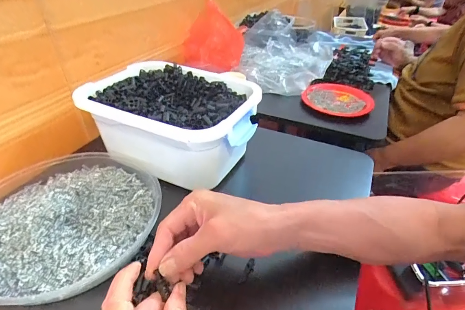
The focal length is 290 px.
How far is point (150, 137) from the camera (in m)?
0.42
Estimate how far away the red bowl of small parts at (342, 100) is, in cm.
71.6
